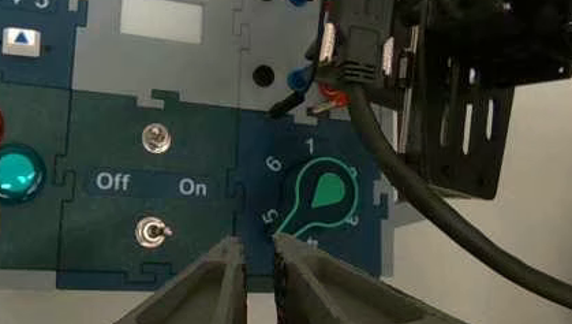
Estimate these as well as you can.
I'd like the distance from the camera to the surface at (513, 25).
A: 6.8 cm B: 15.5 cm C: 23.3 cm D: 10.3 cm
C: 23.3 cm
The surface at (8, 272) and the surface at (433, 248): distance?
A: 16.4 cm B: 34.2 cm C: 49.2 cm D: 23.7 cm
B: 34.2 cm
Please tell me the depth of the surface at (43, 144) as seen from the camera.
A: 55.5 cm B: 30.7 cm C: 100.1 cm D: 180.8 cm
B: 30.7 cm
What is the depth value of the surface at (8, 272)?
A: 63.1 cm B: 135.8 cm C: 29.4 cm D: 292.0 cm
C: 29.4 cm
